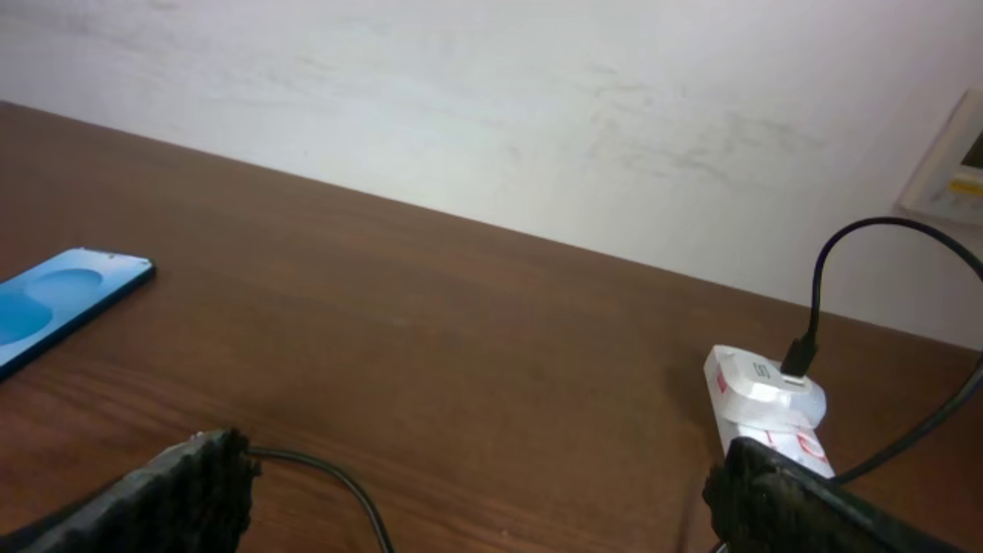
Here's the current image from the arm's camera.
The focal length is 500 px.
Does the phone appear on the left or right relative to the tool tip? Left.
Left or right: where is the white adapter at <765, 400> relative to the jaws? Right.
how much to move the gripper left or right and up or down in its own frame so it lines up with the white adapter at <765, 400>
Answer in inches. Right 7.3 in / down 5.7 in.
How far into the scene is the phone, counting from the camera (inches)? 14.2 in.
